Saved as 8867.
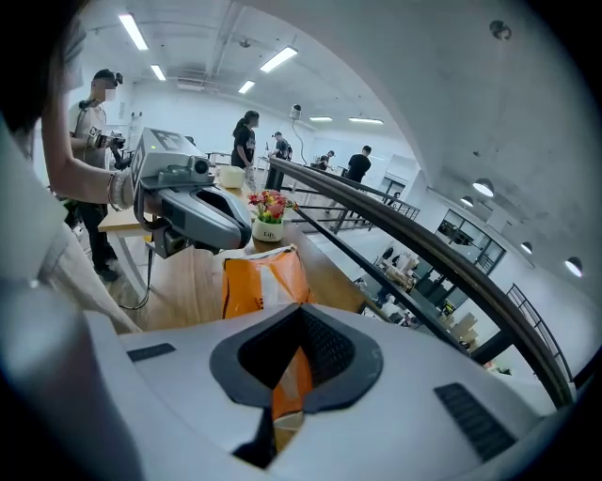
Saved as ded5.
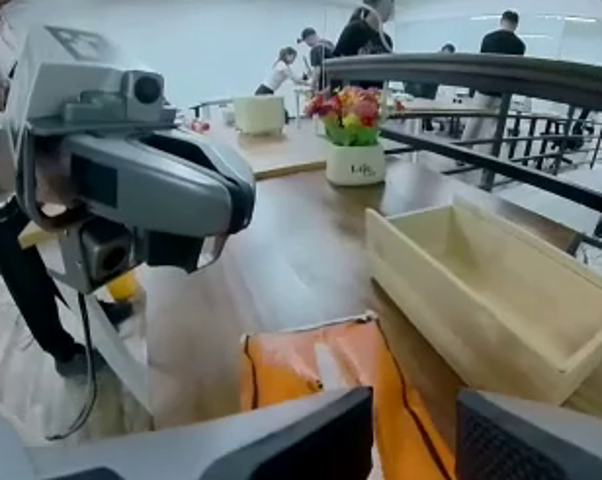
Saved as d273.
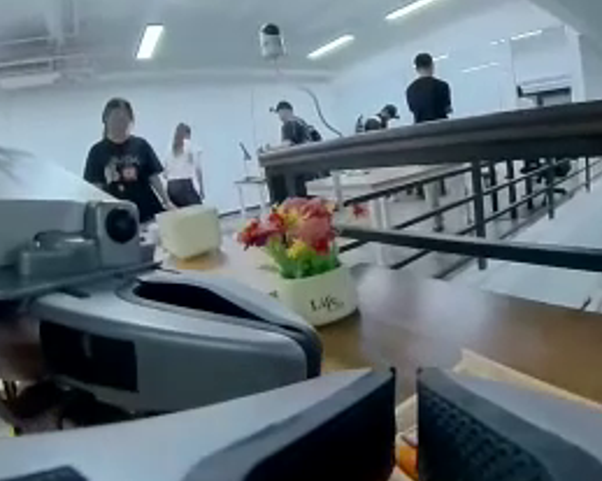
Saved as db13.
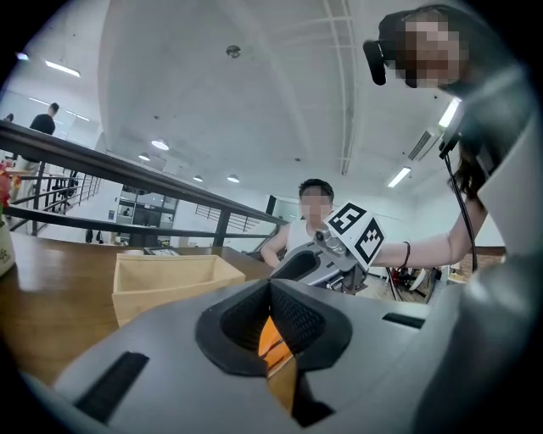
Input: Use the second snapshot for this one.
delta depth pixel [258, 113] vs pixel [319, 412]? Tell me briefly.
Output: 827 mm.
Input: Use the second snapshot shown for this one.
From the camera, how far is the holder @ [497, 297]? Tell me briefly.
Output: Depth: 230 mm.
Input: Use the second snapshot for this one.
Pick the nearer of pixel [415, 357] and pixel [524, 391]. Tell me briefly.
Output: Pixel [524, 391] is nearer.
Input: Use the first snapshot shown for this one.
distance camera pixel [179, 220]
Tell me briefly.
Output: Looks like 100 mm.
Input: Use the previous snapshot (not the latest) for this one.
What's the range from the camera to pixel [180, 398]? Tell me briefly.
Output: About 111 mm from the camera.
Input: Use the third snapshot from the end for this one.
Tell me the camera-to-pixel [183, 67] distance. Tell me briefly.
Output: Pixel [183, 67] sits about 3965 mm away.
